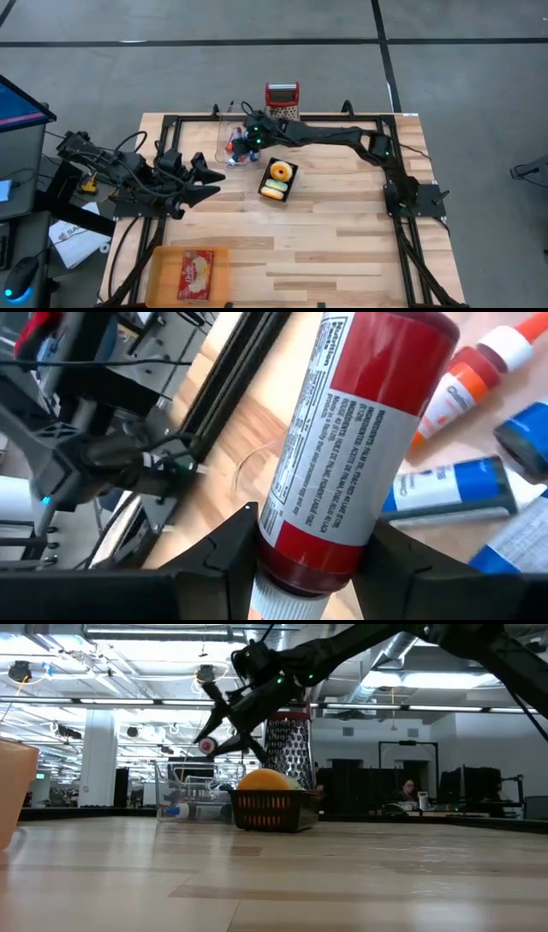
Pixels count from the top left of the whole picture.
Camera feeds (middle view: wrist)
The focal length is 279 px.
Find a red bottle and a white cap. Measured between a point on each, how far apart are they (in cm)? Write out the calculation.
Red bottle: at (360, 440), depth ≈ 6.8 cm
White cap: at (291, 599), depth ≈ 8.4 cm
Offset in the image plane ≈ 4.9 cm
Depth offset = 8.4 − 6.8 = 1.6 cm
Straight-line distance = √(offset in the image plane² + depth offset²) = √(4.9² + 1.6²) = 5.2 cm
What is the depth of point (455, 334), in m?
0.065
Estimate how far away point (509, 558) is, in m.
0.138
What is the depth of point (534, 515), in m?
0.137
